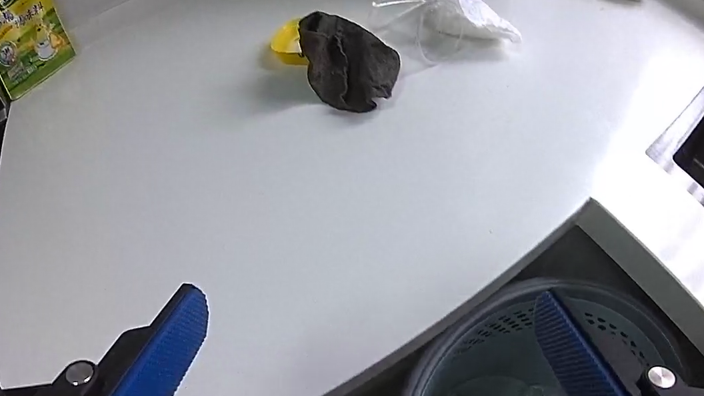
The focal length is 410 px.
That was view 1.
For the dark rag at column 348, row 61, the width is 8.9 cm.
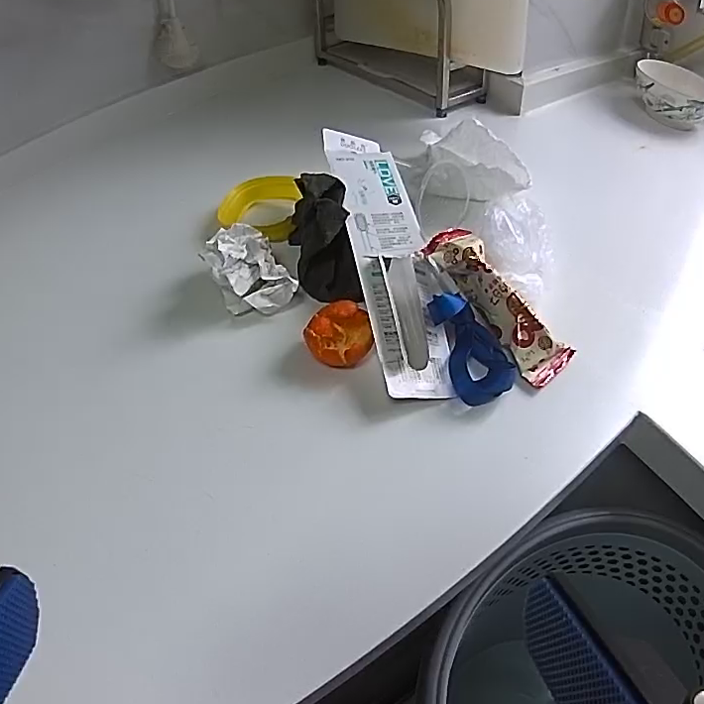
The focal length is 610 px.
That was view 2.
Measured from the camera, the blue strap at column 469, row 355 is 38.1 cm away.
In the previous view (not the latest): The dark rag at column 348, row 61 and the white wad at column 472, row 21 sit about 14.9 cm from each other.
